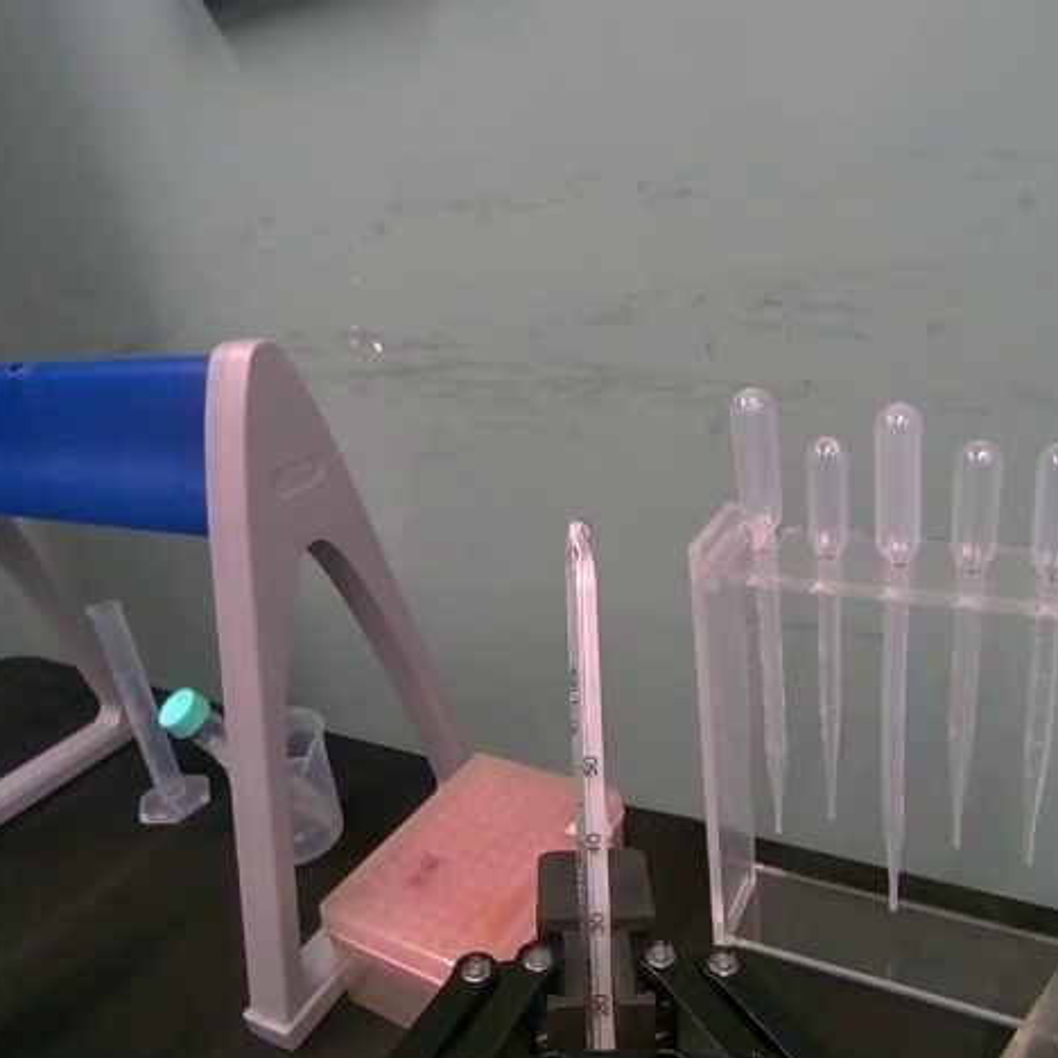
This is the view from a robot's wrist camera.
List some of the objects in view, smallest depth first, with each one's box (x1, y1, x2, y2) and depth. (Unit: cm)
1. plastic transfer pipette: [947, 441, 1004, 848], 27.3 cm
2. plastic transfer pipette: [875, 405, 922, 911], 28.0 cm
3. plastic transfer pipette: [732, 389, 789, 832], 29.4 cm
4. plastic transfer pipette: [805, 436, 850, 818], 29.5 cm
5. pink pipette tip box: [321, 755, 579, 1024], 36.9 cm
6. tube with teal cap: [158, 687, 226, 766], 41.6 cm
7. clear plastic beaker: [287, 708, 344, 866], 47.2 cm
8. plastic graduated cylinder: [158, 687, 344, 866], 47.4 cm

